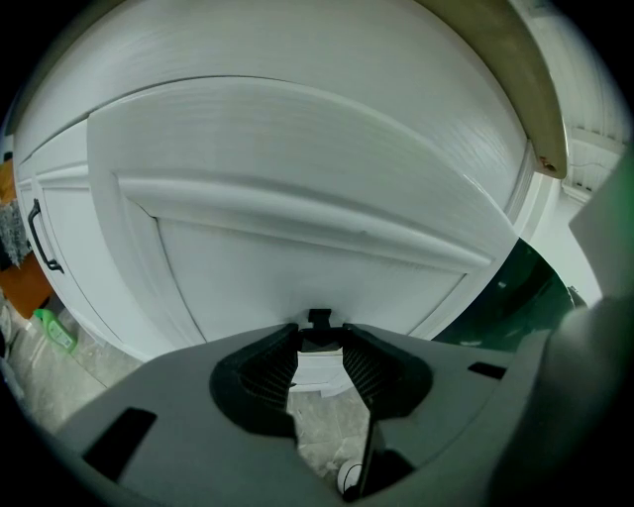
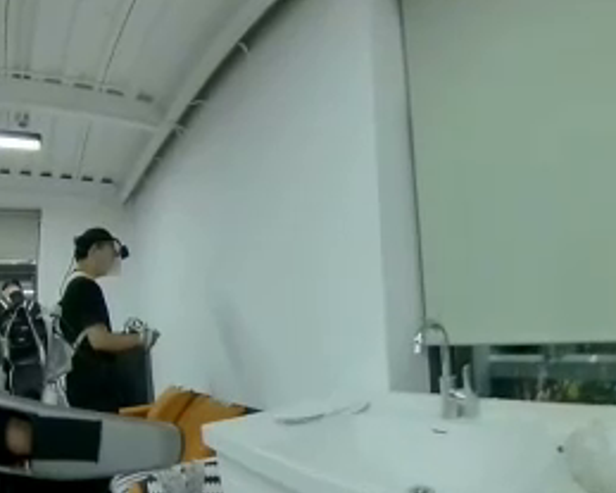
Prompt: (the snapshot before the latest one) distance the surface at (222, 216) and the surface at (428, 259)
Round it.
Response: 5 in

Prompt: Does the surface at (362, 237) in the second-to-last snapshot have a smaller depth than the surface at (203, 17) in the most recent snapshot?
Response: yes

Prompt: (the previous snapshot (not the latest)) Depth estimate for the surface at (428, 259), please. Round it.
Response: 3 in

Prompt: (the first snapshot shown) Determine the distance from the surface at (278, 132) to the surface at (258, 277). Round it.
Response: 3 in

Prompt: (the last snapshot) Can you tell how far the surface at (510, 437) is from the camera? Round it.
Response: 24 in

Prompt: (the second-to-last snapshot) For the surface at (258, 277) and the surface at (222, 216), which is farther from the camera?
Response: the surface at (258, 277)

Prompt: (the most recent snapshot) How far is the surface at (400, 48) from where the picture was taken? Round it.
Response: 54 in

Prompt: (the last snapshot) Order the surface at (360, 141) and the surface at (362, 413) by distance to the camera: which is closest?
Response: the surface at (362, 413)

